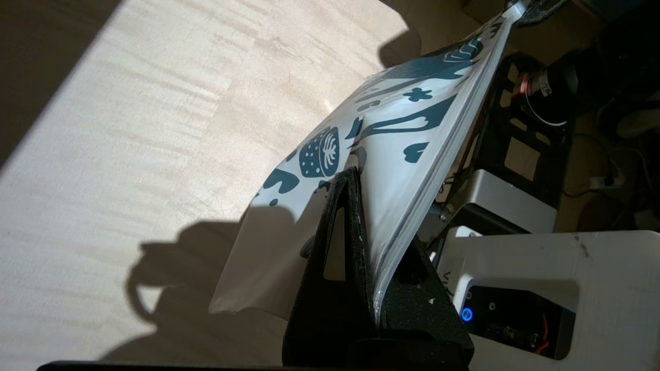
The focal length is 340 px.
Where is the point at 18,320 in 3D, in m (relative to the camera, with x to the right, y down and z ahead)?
(-0.157, 0.066, 0.169)

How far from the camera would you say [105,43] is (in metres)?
0.20

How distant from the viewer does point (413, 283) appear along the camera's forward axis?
8.6 centimetres

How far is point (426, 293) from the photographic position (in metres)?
0.08

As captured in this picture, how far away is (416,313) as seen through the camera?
79 mm

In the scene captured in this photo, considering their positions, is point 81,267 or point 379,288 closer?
point 379,288

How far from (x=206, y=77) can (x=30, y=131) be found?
0.10 meters

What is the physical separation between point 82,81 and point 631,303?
14.40 inches

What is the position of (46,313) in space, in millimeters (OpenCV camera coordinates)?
(-147, 64, 173)

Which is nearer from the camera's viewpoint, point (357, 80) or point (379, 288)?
point (379, 288)

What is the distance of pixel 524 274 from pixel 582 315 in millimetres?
67

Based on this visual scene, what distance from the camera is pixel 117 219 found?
0.19 m

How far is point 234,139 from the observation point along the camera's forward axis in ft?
0.72

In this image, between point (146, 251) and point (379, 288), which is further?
point (146, 251)

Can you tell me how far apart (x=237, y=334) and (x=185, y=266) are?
2.00 inches

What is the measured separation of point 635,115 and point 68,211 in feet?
6.46

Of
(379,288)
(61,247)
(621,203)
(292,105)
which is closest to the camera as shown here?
(379,288)

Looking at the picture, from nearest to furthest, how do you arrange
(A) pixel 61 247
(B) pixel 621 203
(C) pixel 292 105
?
(A) pixel 61 247, (C) pixel 292 105, (B) pixel 621 203

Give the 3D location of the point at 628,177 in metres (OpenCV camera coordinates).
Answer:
(1.383, -0.059, 1.537)

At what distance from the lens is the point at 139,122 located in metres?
0.20

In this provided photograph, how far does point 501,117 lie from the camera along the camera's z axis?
48.7cm

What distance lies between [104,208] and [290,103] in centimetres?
13.1

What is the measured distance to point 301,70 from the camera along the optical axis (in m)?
0.24
